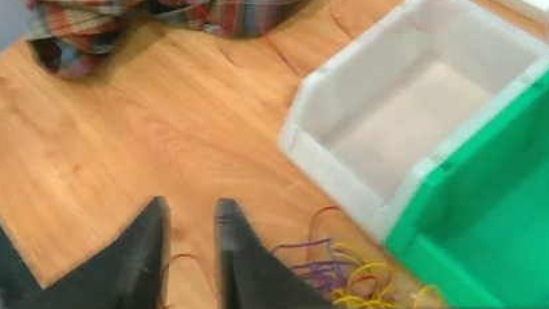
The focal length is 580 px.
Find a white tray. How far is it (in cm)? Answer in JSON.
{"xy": [442, 63], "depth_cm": 51.5}
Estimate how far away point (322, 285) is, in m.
0.432
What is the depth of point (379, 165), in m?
0.479
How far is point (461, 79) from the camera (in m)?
0.503
